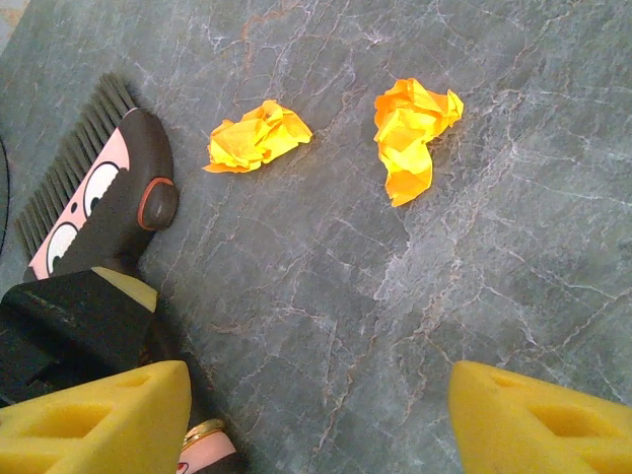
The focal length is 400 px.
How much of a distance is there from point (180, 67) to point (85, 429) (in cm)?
22.8

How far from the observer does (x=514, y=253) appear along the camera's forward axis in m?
0.141

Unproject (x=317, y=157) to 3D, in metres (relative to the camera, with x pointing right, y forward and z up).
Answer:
(0.000, 0.187, 0.037)

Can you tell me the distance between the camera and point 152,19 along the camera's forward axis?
26.5 cm

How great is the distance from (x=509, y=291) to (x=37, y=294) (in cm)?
18.2

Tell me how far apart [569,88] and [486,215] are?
0.052m

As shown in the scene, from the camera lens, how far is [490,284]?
144 mm

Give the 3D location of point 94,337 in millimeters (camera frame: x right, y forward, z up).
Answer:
(-90, 162, -41)

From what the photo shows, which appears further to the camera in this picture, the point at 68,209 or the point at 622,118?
the point at 68,209

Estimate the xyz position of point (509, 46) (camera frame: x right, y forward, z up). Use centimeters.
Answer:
(7.4, 14.9, 7.3)

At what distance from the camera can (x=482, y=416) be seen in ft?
0.256

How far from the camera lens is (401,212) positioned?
164mm

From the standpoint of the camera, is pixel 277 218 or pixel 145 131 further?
pixel 145 131

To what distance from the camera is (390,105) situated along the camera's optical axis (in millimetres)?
157

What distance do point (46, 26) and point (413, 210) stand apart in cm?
37.0

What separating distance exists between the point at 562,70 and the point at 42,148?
35.9cm

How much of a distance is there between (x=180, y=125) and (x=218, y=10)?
0.072 meters

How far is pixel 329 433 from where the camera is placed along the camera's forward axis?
0.555 feet

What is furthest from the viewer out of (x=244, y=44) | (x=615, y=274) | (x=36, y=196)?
(x=36, y=196)

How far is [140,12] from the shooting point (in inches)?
10.72

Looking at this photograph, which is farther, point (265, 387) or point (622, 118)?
point (265, 387)

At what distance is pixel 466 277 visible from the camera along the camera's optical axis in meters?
0.148

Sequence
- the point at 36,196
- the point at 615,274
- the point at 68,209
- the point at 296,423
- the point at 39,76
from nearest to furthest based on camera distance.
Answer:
the point at 615,274 → the point at 296,423 → the point at 68,209 → the point at 36,196 → the point at 39,76
